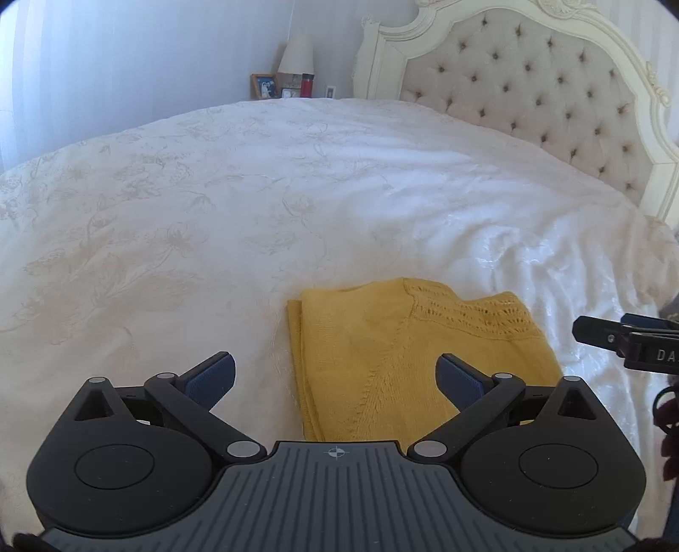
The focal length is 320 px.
- Which one's further back, point column 124, row 412 or the folded yellow sweater at pixel column 406, row 360?
- The folded yellow sweater at pixel column 406, row 360.
- Tell me the distance between the camera and point column 328, row 15.
- 52 inches.
- Distance between point column 124, row 412 and the folded yellow sweater at pixel column 406, row 360 please
- 8 inches.
- For this image, determine the depth of the white bedspread at pixel column 213, row 212.
- 14 inches.
- Tell me how far into the scene point column 585, row 395 sits, measured from the camera.
- 3 inches.
